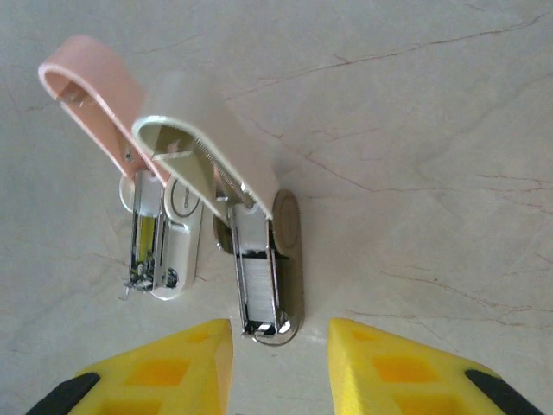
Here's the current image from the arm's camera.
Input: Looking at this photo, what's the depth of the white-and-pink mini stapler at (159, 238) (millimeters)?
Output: 150 millimetres
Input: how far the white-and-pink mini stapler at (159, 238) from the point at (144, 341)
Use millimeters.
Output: 68 millimetres
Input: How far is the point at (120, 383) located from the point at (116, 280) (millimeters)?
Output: 138 millimetres
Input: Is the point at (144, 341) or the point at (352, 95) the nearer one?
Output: the point at (352, 95)
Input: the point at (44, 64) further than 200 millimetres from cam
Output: no
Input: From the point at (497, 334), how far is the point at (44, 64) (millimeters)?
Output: 171 millimetres
